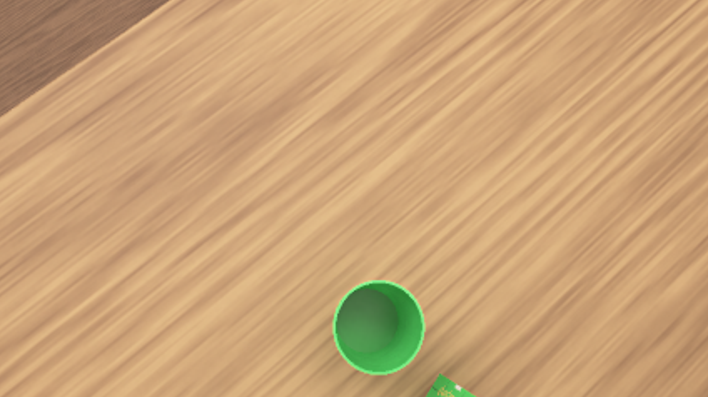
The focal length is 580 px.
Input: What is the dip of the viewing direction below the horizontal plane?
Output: 80°.
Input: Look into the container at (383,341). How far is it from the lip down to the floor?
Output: 6.0 centimetres.
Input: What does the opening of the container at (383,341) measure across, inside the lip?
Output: 3.6 centimetres.
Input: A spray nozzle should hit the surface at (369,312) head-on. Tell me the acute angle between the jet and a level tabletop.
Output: 90°.
